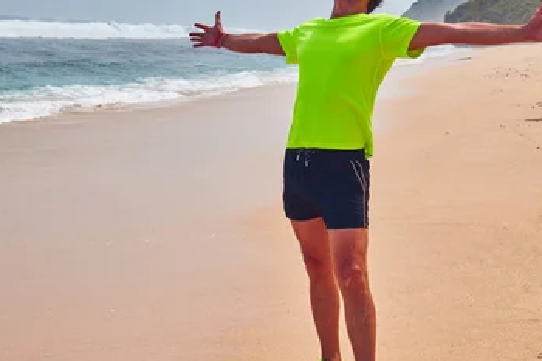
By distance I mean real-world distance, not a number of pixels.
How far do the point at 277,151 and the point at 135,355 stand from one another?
653 cm

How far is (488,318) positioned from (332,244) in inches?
51.7

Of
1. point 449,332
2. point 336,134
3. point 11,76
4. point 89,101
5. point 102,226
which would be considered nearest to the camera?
point 336,134

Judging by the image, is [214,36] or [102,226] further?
[102,226]

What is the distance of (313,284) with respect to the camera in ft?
11.8

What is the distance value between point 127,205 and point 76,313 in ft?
8.88

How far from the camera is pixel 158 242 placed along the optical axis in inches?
235

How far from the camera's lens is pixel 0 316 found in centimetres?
457

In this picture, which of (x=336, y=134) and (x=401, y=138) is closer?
(x=336, y=134)

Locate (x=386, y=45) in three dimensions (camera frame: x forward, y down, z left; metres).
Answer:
(3.19, -0.54, -0.46)

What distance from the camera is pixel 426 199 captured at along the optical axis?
6.82 meters

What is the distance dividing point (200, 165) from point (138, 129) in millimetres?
3804

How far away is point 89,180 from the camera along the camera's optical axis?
8.47 m

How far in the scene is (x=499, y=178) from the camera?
7.23 m

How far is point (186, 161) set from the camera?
31.2ft

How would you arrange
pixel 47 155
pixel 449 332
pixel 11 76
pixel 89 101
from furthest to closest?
pixel 11 76 > pixel 89 101 > pixel 47 155 > pixel 449 332

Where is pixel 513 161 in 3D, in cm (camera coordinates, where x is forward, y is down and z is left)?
(789, -18, -241)

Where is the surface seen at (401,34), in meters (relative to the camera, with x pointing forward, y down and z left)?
(3.16, -0.58, -0.52)

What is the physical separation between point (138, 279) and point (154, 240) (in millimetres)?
905

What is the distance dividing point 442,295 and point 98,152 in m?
6.72

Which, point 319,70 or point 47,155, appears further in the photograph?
point 47,155

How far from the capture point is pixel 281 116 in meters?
14.8

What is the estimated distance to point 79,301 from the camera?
187 inches
